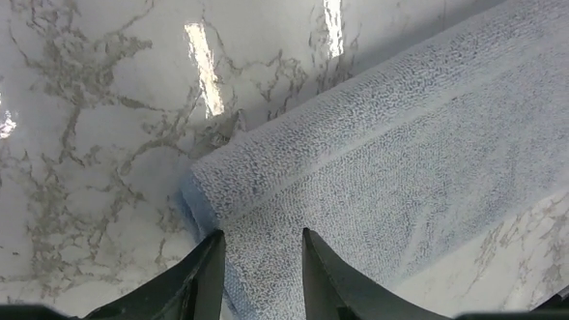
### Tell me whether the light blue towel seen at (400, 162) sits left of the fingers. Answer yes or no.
no

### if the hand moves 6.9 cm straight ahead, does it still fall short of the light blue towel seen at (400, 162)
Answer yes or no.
no

